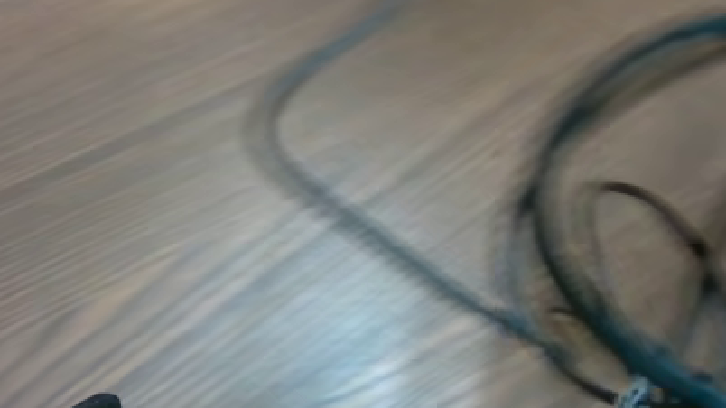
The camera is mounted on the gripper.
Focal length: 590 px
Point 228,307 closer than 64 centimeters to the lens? Yep
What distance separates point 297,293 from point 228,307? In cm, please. 4.2 centimeters
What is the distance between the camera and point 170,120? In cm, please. 40.1 centimeters
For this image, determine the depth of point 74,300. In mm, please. 350 millimeters
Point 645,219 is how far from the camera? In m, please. 0.402 meters
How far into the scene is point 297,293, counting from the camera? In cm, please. 36.2 centimeters
